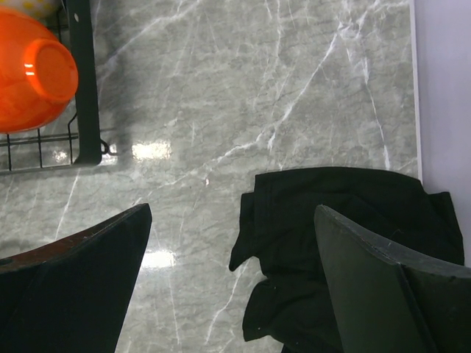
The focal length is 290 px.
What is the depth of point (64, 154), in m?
0.354
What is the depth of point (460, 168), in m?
0.333
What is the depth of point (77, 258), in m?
0.083
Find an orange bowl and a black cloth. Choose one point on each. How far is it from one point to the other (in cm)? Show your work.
Orange bowl: pixel (38, 68), depth: about 23.5 cm
Black cloth: pixel (290, 309), depth: about 33.9 cm
Gap in the image plane: about 33.3 cm
Depth gap = 33.9 - 23.5 = 10.4 cm
Distance = sqrt(gap in the image plane^2 + depth gap^2) = sqrt(33.3^2 + 10.4^2) = 34.9 cm
